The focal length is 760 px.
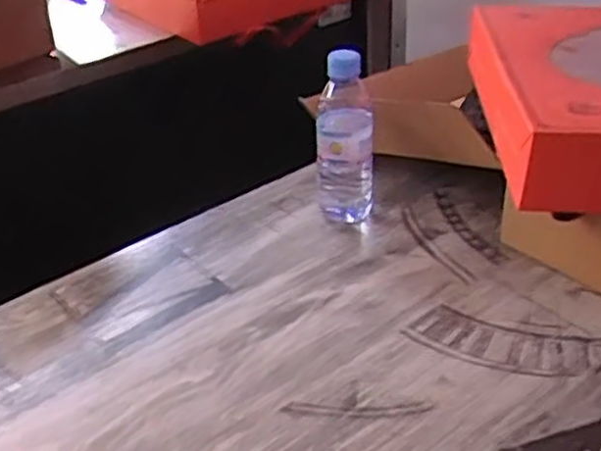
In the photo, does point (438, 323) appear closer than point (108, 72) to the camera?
Yes

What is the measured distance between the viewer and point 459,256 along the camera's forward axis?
76.4 cm

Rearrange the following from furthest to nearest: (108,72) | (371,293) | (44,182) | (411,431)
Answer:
(44,182)
(108,72)
(371,293)
(411,431)

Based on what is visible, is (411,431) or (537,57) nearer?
(411,431)

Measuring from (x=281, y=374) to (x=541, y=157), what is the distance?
0.272m

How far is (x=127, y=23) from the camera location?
1224 mm

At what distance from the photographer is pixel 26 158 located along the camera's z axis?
119.4 cm

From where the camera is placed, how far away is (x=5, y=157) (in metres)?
1.188

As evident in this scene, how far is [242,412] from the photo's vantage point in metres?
0.604

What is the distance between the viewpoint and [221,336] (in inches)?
26.83

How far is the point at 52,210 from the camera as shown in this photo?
126.6 cm

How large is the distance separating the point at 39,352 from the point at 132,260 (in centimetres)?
15.1

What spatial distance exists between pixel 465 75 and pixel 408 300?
1.371ft

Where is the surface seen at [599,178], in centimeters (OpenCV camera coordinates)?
(23.4, -3.6, 59.9)

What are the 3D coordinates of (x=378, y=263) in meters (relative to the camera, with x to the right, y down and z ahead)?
(0.078, 0.038, 0.762)

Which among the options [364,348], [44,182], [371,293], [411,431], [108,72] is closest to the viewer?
[411,431]

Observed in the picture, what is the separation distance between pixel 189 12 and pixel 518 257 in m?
0.610

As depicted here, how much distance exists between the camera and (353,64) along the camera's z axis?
0.745 metres

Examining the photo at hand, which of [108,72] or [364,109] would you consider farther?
[108,72]

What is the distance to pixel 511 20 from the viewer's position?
2.668ft

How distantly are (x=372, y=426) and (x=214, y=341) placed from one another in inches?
6.68

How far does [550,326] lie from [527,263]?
94mm

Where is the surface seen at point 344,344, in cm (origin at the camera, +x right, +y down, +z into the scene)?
(3.8, 10.3, 66.0)
